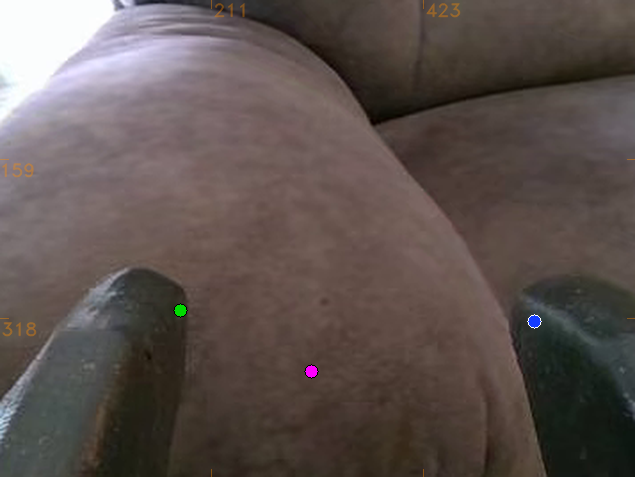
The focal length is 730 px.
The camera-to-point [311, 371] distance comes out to 243 mm.
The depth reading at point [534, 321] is 93 mm.
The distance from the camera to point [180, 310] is 98 mm.
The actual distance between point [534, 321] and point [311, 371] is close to 157 mm.
